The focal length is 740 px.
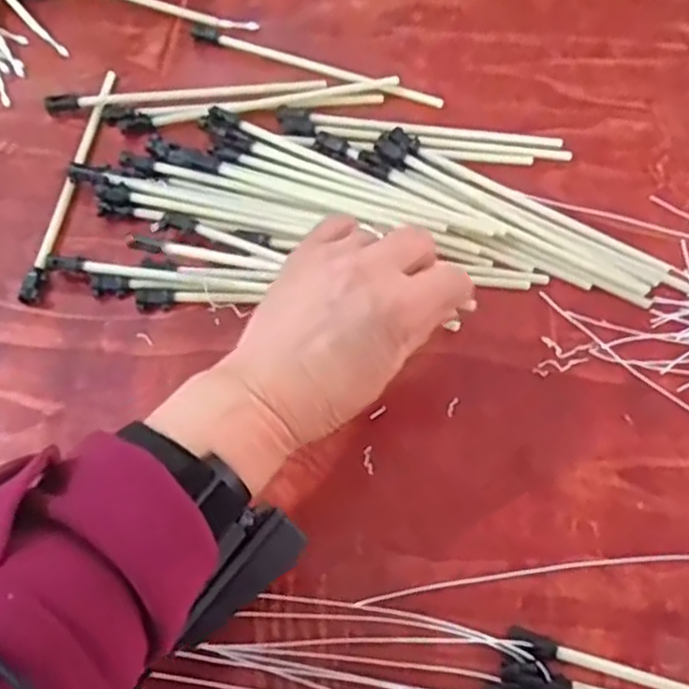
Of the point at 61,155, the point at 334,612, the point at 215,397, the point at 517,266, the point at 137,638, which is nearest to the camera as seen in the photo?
the point at 137,638

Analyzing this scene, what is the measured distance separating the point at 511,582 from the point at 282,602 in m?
0.117

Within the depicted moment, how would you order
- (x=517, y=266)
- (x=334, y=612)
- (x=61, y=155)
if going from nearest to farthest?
(x=334, y=612) → (x=517, y=266) → (x=61, y=155)

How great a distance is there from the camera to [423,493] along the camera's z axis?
39.3 centimetres

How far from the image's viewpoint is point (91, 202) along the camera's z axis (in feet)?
1.603

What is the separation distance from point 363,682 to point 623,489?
172mm

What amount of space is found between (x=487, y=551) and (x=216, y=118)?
0.328 metres

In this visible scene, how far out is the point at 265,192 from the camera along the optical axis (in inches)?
18.78

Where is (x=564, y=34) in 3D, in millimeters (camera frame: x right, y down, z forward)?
(168, -237, 561)

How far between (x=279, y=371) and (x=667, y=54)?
0.415 meters

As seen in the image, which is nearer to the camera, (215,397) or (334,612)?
(215,397)

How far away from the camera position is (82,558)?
0.256 m

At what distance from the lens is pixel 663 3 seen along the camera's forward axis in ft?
1.887

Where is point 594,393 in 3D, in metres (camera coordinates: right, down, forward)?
(0.145, 0.028, 0.427)

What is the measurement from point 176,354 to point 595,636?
10.75 inches

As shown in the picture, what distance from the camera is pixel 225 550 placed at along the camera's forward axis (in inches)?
12.60

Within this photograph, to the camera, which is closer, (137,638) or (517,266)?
(137,638)

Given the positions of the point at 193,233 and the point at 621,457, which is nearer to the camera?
the point at 621,457

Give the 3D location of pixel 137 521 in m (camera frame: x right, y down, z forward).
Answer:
(-0.075, 0.064, 0.267)

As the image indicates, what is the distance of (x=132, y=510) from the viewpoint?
26.7 cm

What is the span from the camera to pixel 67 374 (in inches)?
17.01

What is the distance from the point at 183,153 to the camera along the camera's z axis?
48.7 centimetres

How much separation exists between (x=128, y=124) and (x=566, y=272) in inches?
12.39
